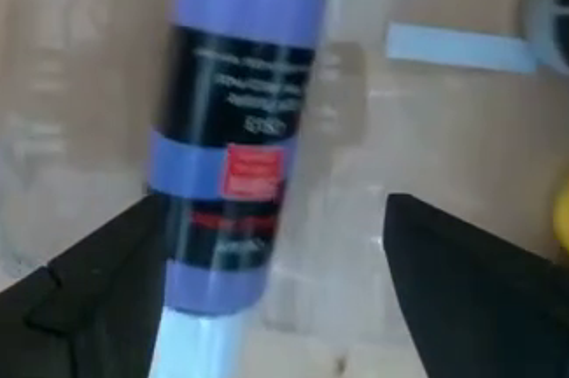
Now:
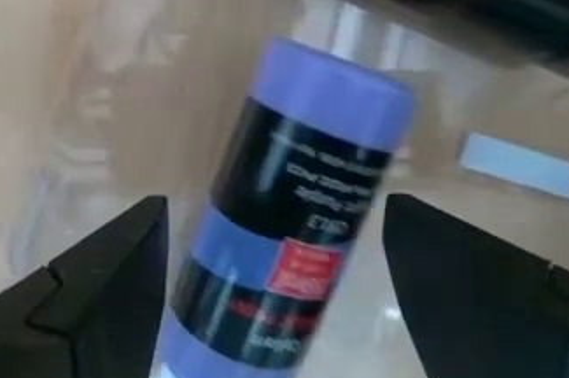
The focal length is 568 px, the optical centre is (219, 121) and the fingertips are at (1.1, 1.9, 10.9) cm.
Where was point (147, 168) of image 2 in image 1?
[101, 119]
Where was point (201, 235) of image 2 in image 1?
[153, 162]
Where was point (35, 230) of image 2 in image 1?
out of view
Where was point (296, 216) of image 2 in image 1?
[234, 123]
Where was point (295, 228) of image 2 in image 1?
[234, 134]
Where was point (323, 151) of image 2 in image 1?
[246, 56]
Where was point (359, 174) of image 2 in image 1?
[285, 72]
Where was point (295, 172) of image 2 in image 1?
[224, 82]
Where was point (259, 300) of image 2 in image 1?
[218, 209]
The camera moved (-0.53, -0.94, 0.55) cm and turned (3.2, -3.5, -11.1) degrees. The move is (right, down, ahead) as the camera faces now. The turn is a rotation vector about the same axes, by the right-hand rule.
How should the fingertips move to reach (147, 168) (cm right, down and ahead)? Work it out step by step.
Match in image 1: (101, 119)
Lens distortion: small
Without the rotation = (101, 119) rotated by (-3.2, 3.5, 11.1) degrees = (136, 131)
Shift in y = 131 - 168 = -37 px
Pixels from centre = 131 - 121 = 10 px
Depth = (focal length × move down - pixels from centre × move ahead) / shift = (568 × (-0.94) - 10 × 0.55) / (-37) = (-533.92 - 5.5) / (-37) = -539.42 / (-37) = 14.6 cm
Right of the camera = (x - centre x) × depth / focal length = (147 - 219) × 14.6 / 568 = -1.9 cm
Down from the camera = (y - centre y) × depth / focal length = (168 - 121) × 14.6 / 568 = 1.2 cm
Offset = (right, down, depth) - fingertips = (-1.9, 1.2, 14.6) - (1.1, 1.9, 10.9) = (-3.0, -0.7, 3.7) cm
Would the fingertips close on that exact spot? no
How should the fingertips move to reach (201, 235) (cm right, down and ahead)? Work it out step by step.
Match in image 1: (153, 162)
Lens distortion: small
Without the rotation = (153, 162) rotated by (-3.2, 3.5, 11.1) degrees = (178, 183)
Shift in y = 183 - 235 = -52 px
Pixels from centre = 183 - 121 = 62 px
Depth = (focal length × move down - pixels from centre × move ahead) / shift = (568 × (-0.94) - 62 × 0.55) / (-52) = (-533.92 - 34.1) / (-52) = -568.02 / (-52) = 10.9 cm
Right of the camera = (x - centre x) × depth / focal length = (201 - 219) × 10.9 / 568 = -0.3 cm
Down from the camera = (y - centre y) × depth / focal length = (235 - 121) × 10.9 / 568 = 2.2 cm
Offset = (right, down, depth) - fingertips = (-0.3, 2.2, 10.9) - (1.1, 1.9, 10.9) = (-1.4, 0.3, 0.0) cm
Would the fingertips close on that exact spot? yes
